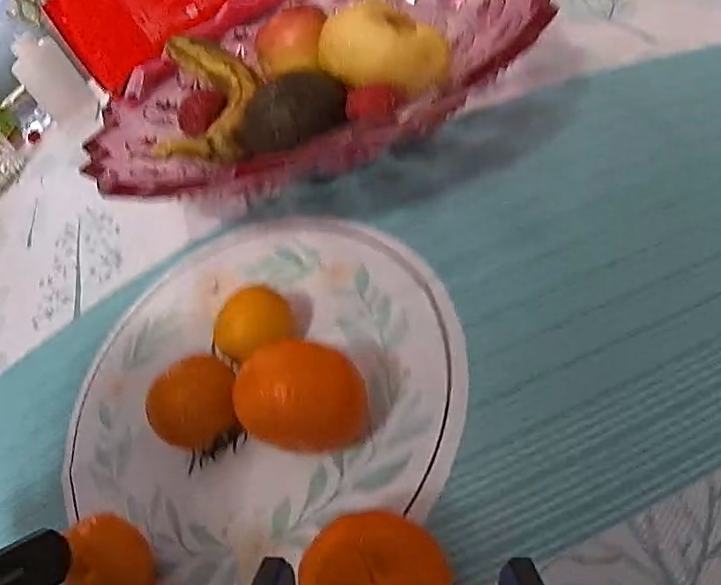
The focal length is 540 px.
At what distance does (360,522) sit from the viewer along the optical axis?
0.141m

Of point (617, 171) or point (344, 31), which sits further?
point (344, 31)

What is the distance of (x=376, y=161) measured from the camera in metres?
0.293

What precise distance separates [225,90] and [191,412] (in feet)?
0.723

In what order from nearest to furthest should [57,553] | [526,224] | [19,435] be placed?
[57,553], [526,224], [19,435]

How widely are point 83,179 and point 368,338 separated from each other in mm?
351

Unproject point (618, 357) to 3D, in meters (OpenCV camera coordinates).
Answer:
(0.094, 0.020, 0.181)

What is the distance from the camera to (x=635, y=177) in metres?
0.233

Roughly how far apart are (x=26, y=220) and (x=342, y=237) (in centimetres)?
35.2

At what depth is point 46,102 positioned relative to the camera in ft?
1.843

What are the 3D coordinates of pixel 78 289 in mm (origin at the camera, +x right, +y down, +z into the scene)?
(-186, -12, 325)

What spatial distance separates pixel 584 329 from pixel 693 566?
96mm

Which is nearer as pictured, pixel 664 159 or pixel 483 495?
pixel 483 495

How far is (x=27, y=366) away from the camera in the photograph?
0.300 metres

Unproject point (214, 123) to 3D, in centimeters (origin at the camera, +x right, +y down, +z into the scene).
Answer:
(-8.5, -10.3, 30.2)

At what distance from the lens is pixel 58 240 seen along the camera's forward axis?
0.379 metres

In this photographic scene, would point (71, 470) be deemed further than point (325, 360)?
Yes

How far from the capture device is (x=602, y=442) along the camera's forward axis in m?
0.164

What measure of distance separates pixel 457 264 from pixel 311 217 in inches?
3.47

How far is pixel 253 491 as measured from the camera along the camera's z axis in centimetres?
19.4

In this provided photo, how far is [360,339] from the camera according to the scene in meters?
0.222

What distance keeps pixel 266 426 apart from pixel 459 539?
7.5 centimetres

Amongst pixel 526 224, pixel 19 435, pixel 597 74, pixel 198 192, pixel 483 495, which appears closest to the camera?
pixel 483 495
